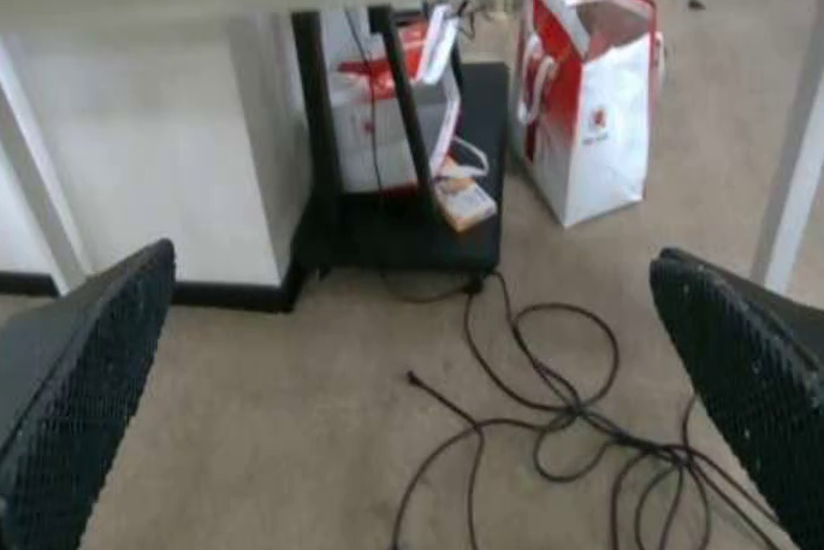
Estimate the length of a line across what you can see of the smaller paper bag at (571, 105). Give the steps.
Physical size ≈ 28.7 cm
Edge pixels: (512, 102), (652, 111)
Size in the image = √((652 - 512)² + (111 - 102)²) = 140 px
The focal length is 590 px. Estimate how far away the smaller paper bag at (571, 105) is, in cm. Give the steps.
Depth = focal length · physical size / size in the image = 590 · 28.7 / 140 = 121.0 cm
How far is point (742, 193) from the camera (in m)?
1.24
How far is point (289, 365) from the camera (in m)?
1.08
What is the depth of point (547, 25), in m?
1.21
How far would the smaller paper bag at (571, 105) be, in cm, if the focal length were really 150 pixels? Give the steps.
Depth = focal length · physical size / size in the image = 150 · 28.7 / 140 = 30.8 cm
